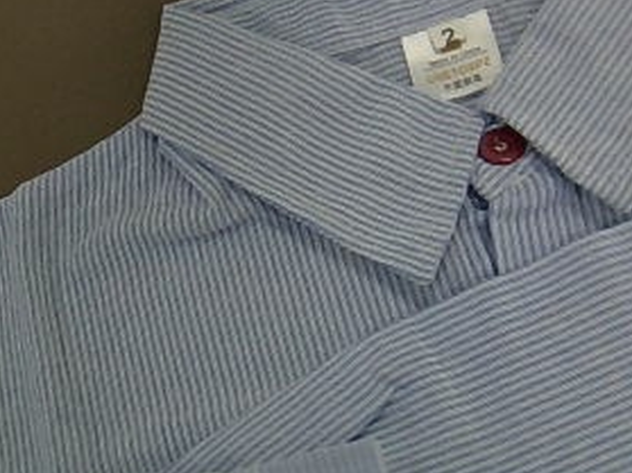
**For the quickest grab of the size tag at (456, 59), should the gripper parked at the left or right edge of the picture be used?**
Right

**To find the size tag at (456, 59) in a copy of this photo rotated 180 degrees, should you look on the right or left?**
Left

